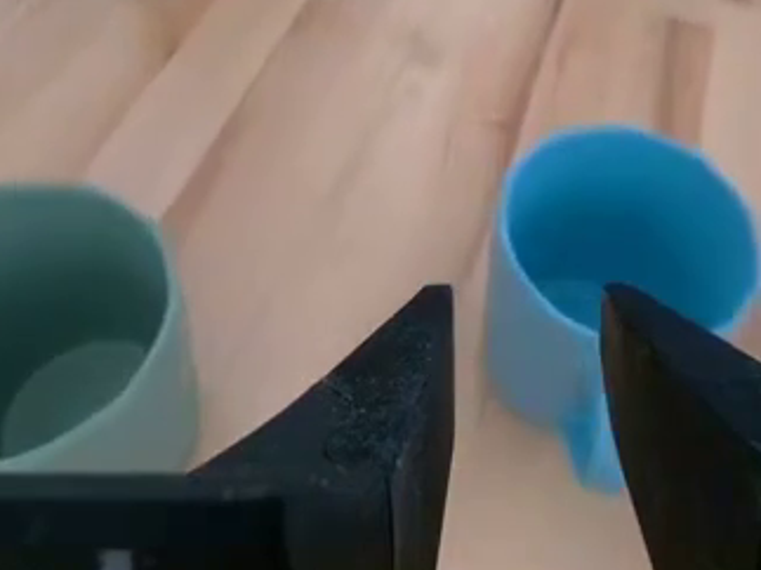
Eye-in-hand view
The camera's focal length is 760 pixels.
Sweeping your gaze down the frame from its upper edge, which would you notice first, the teal-green mug at pixel 5,352 or the light blue mug at pixel 623,213?
A) the light blue mug
B) the teal-green mug
A
Knock the light blue mug at pixel 623,213 into the teal-green mug at pixel 5,352: which way does the teal-green mug at pixel 5,352 go on camera, left or right?
A) right
B) left
B
Suppose the teal-green mug at pixel 5,352 and the light blue mug at pixel 623,213 switched positions. On which side of the light blue mug at pixel 623,213 would the teal-green mug at pixel 5,352 then be, right or left?
A) right
B) left
A
